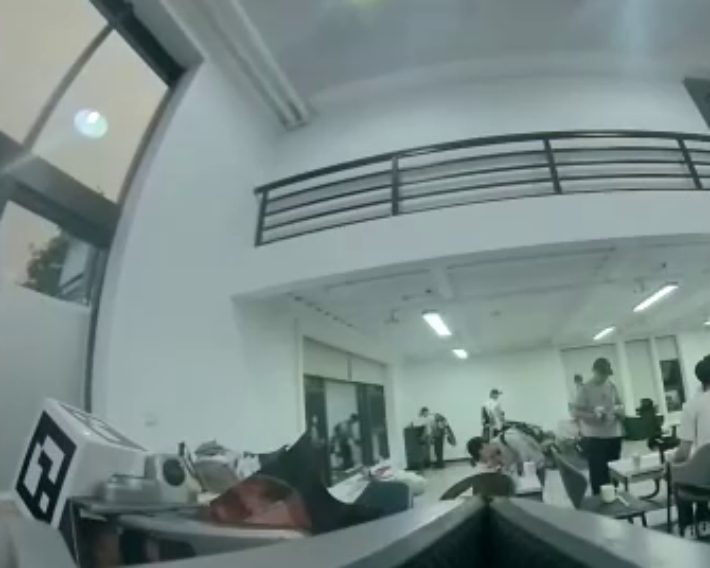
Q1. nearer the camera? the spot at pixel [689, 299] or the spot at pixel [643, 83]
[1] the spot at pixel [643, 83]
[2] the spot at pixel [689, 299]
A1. 1

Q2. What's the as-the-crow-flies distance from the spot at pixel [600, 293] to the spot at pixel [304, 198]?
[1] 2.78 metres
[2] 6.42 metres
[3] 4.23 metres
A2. 3

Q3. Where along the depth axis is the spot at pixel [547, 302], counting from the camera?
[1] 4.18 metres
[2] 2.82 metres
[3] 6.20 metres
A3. 1

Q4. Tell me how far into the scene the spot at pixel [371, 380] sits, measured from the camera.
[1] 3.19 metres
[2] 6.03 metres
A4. 2

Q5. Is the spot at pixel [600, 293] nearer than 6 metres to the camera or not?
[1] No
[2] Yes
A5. 2

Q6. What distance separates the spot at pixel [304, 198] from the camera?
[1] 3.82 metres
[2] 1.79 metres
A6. 1

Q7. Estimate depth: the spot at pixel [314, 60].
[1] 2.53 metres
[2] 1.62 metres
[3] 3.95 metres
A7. 3

